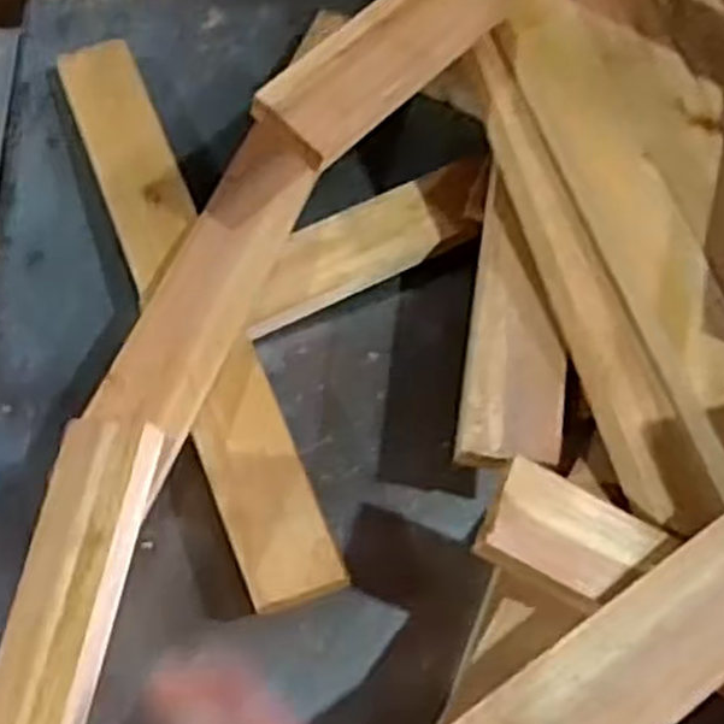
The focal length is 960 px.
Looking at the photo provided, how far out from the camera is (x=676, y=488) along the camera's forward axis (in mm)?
610

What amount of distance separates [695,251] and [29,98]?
538mm

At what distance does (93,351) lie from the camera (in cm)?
67.8

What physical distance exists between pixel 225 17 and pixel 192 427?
1.491ft

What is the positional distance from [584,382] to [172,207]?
0.32 metres

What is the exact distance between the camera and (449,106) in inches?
34.68

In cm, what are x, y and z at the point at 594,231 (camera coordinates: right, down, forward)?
(15.1, -8.4, 67.4)

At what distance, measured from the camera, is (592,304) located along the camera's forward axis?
0.65 metres

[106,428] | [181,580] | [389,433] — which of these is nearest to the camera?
[106,428]

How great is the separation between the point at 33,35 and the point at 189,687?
647 millimetres

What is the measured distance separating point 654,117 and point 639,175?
2.16 inches

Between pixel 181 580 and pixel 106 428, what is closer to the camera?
pixel 106 428

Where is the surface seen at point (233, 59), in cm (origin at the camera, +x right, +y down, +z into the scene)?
(-11.7, -26.3, 86.3)

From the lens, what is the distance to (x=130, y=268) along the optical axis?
2.290 ft

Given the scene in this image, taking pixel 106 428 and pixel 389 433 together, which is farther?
pixel 389 433

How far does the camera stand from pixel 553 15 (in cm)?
73.3

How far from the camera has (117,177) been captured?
2.407 ft

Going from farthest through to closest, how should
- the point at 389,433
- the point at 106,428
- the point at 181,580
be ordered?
the point at 389,433, the point at 181,580, the point at 106,428

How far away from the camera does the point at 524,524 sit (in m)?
0.53

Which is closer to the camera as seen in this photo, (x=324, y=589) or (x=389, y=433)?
(x=324, y=589)

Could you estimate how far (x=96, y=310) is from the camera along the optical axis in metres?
0.69

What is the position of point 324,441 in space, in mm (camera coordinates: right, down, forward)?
(-28, 57, 672)

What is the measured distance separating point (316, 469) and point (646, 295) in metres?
0.24
